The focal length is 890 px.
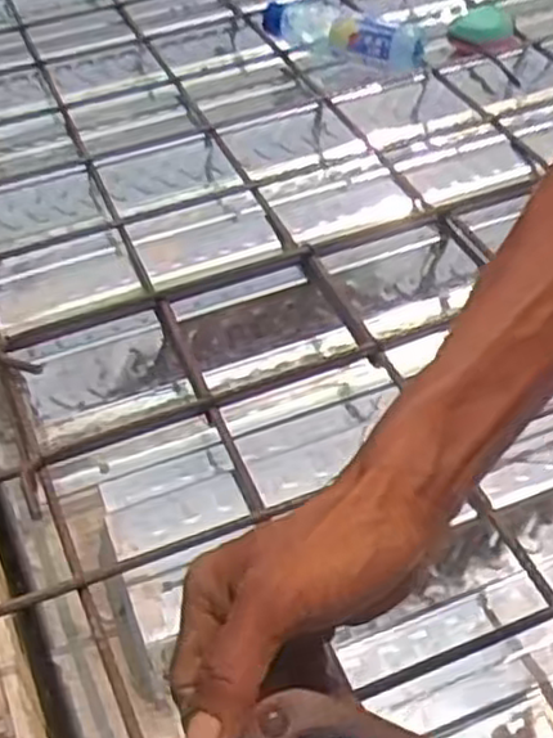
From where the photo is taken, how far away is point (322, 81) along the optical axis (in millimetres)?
1216

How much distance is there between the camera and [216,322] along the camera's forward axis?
86.9 cm

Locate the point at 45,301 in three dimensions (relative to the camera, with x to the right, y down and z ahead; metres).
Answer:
(-0.224, -0.064, 0.897)

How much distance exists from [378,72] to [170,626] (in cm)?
83.1

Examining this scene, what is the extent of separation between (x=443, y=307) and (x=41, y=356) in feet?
1.301

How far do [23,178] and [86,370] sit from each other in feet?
1.116

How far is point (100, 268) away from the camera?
3.095 feet

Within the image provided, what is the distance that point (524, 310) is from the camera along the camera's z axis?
0.350 metres

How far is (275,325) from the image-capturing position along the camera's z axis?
34.70 inches

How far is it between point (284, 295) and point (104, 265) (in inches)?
7.93

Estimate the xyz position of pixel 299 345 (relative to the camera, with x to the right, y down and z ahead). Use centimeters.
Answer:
(2.3, -2.3, 88.7)

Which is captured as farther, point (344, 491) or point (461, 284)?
point (461, 284)

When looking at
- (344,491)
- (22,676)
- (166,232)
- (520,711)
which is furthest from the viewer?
(166,232)

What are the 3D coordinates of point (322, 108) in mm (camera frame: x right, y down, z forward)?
(59, -325, 1154)

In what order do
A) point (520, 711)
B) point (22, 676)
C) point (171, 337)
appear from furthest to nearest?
point (171, 337), point (22, 676), point (520, 711)

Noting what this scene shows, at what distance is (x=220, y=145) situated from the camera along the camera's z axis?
112.5 centimetres

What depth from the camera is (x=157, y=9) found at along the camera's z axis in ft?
4.825

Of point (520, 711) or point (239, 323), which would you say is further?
point (239, 323)

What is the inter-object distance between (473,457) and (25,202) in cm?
86.4

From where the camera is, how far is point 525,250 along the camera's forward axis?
359mm

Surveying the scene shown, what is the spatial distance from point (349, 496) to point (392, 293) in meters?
0.619

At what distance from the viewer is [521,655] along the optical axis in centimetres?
58.6
